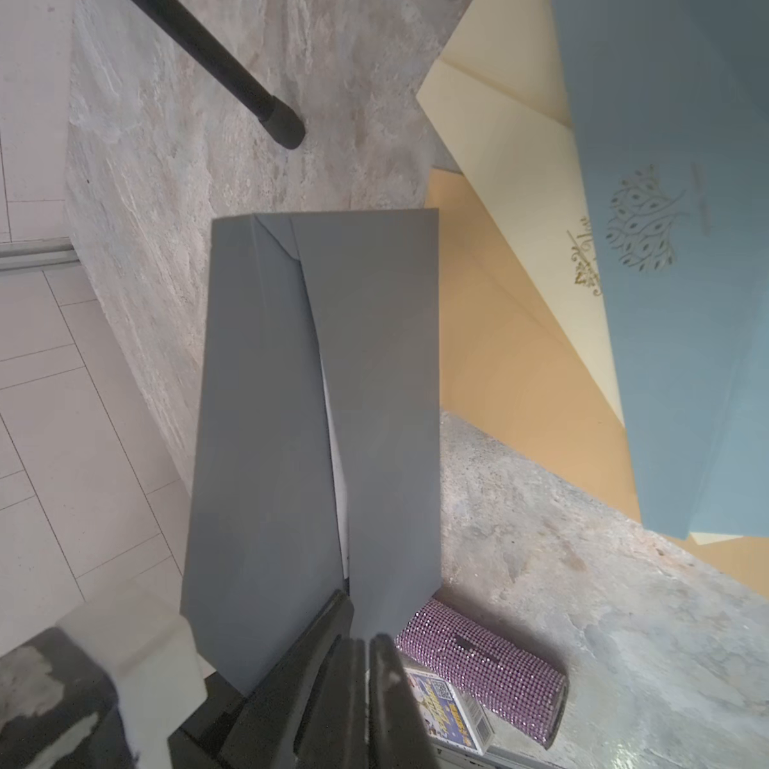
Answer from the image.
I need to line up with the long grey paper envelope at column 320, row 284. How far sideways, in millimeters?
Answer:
17 mm to the left
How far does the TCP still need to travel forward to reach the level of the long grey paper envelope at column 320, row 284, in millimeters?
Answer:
95 mm
